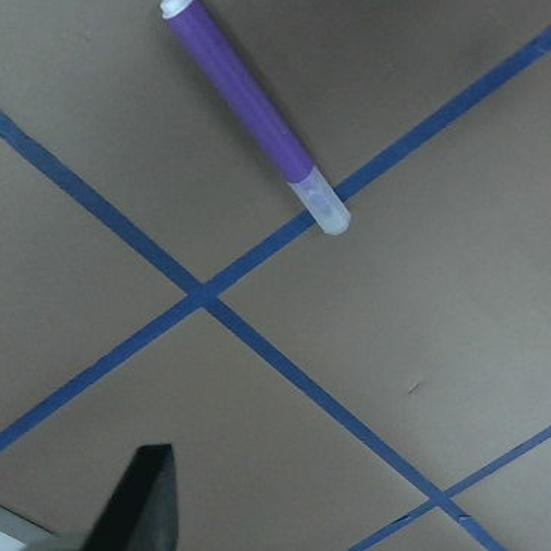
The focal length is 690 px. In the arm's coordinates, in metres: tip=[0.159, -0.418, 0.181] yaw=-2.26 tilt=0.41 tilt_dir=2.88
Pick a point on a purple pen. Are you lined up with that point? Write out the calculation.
Purple pen: pixel (200, 34)
Spot straight below the gripper: (286, 154)
Offset right in the picture ≈ -0.032 m
Offset up in the picture ≈ 0.058 m
Picture right, in the arm's axes = (cos(yaw), sin(yaw)) = (cos(-2.26), sin(-2.26)) = (-0.636, -0.772)
Picture up, in the arm's axes = (-sin(yaw), cos(yaw)) = (0.772, -0.636)
Move = offset right * picture right + offset up * picture up = -0.032 * (-0.636, -0.772) + 0.058 * (0.772, -0.636) = (0.065, -0.012) m
New position = tip + move = (0.159, -0.418) + (0.065, -0.012) = (0.224, -0.430) m
Length of the move = sqrt(0.065^2 + (-0.012)^2) = 0.066 m
Lined up (within 0.02 m)? 0.066 >= 0.02, so no
